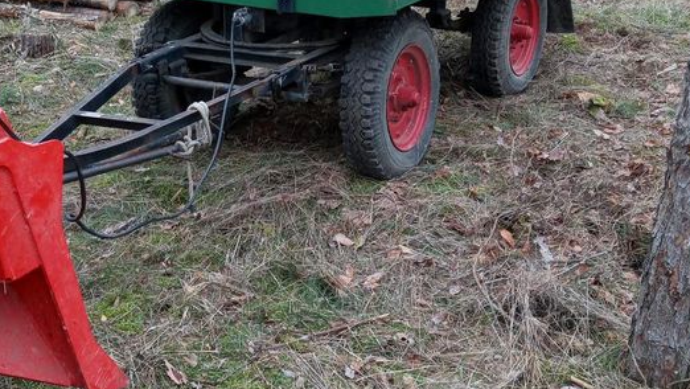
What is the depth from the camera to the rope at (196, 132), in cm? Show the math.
Edges: (203, 101), (186, 158)
Real span parallel to the image plane ≈ 28.9 cm
Span in the image = √((203 − 186)² + (158 − 101)²) = 59 px
Focal length ≈ 900 px
Distance from the camera = focal length × real span / span in the image = 900 × 28.9 / 59 = 440.8 cm
